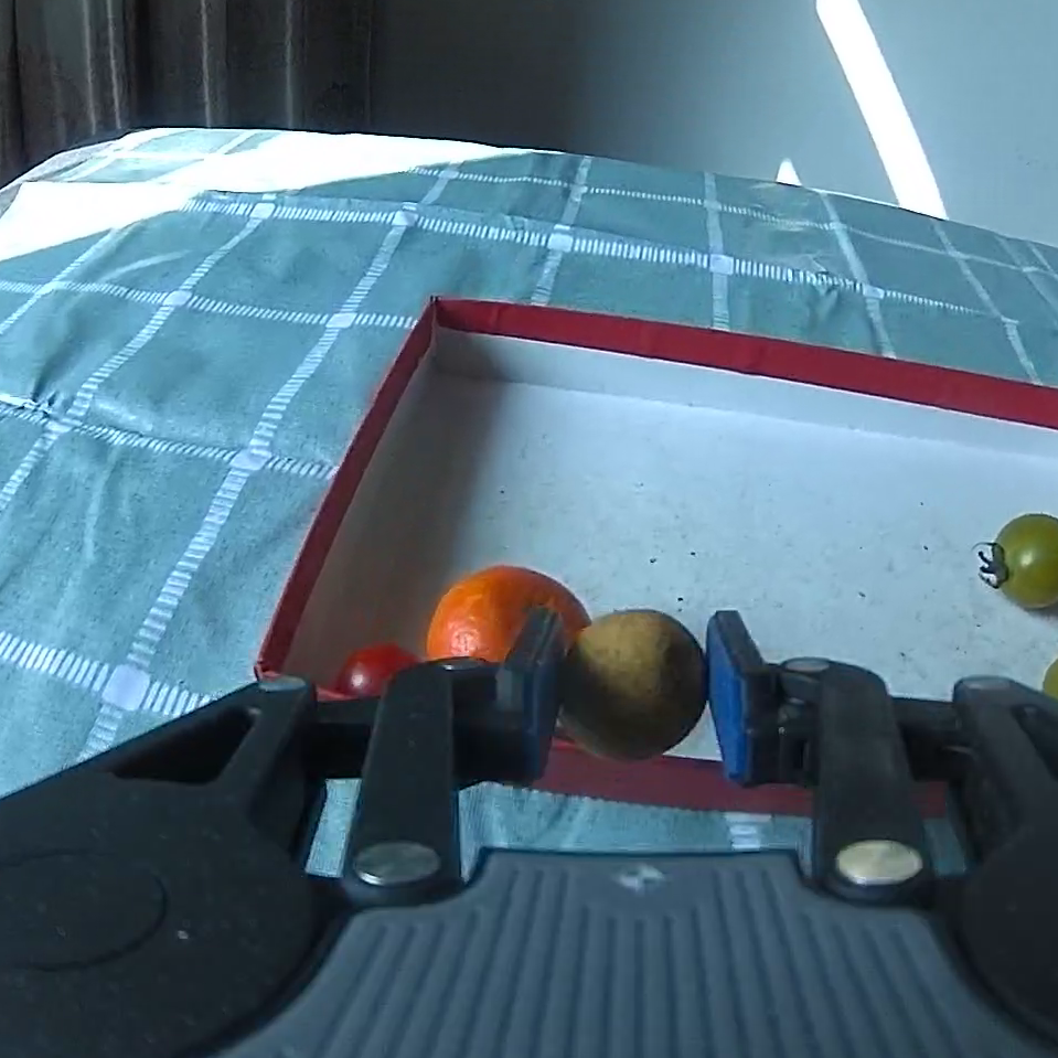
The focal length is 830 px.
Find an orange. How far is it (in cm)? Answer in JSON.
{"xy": [476, 618], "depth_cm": 19.6}
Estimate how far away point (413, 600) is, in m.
0.24
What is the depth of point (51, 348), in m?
0.31
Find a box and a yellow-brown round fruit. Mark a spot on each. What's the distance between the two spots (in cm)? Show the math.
Box: at (691, 473), depth ~ 30.6 cm
Yellow-brown round fruit: at (636, 668), depth ~ 13.3 cm
Gap across the image ~ 3.0 cm
Depth gap = 30.6 - 13.3 = 17.3 cm
Total distance = sqrt(gap across the image**2 + depth gap**2) = sqrt(3.0**2 + 17.3**2) = 17.6 cm
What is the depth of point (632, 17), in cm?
103.9
